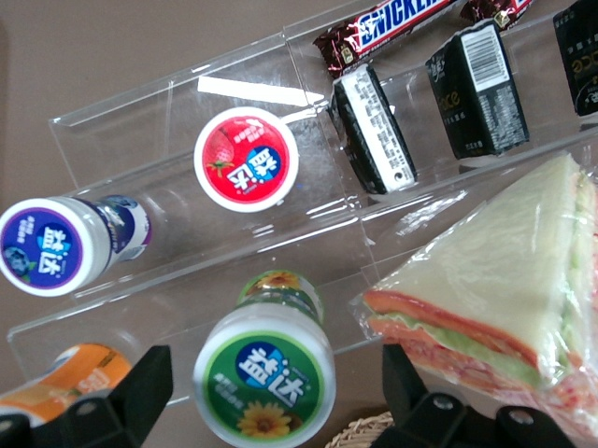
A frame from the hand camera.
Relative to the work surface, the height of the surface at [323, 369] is 229 millimetres.
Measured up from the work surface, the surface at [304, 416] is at 230 millimetres.
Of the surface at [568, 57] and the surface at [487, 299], the surface at [487, 299] is higher.
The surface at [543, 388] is 252 millimetres above the work surface.
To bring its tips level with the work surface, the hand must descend 209 millimetres.
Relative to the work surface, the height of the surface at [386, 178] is 139 millimetres.
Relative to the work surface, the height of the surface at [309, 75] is 0 millimetres.
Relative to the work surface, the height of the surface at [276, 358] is 231 millimetres.
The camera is 357 millimetres above the work surface.
